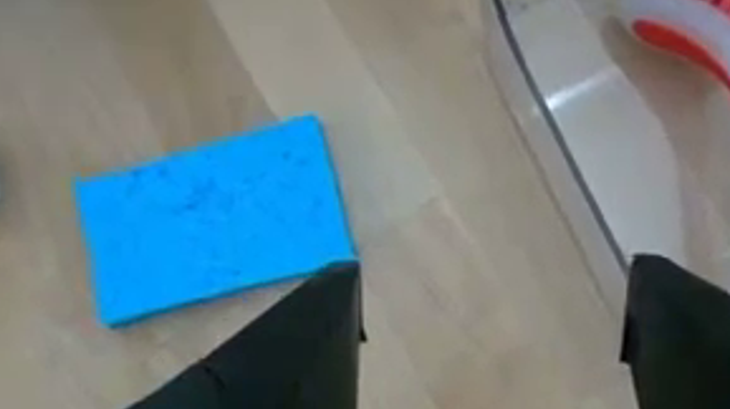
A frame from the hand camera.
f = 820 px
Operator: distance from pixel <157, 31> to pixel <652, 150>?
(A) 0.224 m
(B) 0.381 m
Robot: (A)
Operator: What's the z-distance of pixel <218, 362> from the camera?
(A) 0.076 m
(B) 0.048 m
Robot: (A)
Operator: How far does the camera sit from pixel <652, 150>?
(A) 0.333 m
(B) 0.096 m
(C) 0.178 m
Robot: (A)
